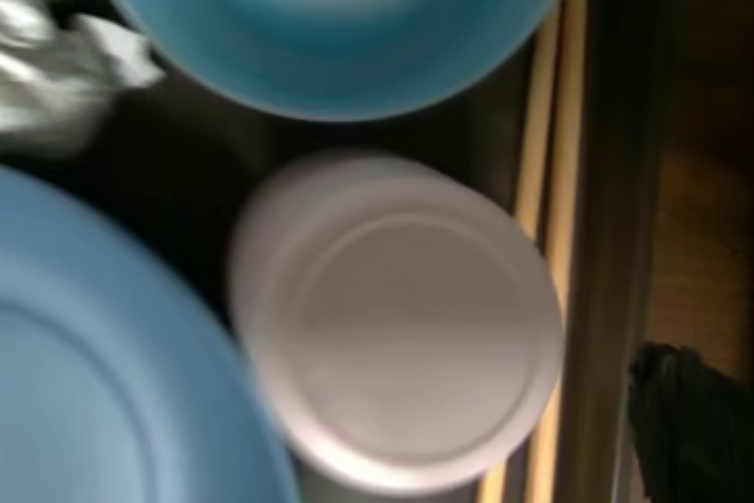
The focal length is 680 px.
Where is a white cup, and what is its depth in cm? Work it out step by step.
Position in the image: (394, 309)
Endpoints: (253, 376), (542, 258)
Apparent size = √((542 - 253)² + (376 - 258)²) = 312 px
Physical size ≈ 5.7 cm
Distance from the camera = focal length × physical size / apparent size = 680 × 5.7 / 312 = 12.4 cm
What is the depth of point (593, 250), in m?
0.203
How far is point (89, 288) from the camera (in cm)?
18.8
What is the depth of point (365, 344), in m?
0.119
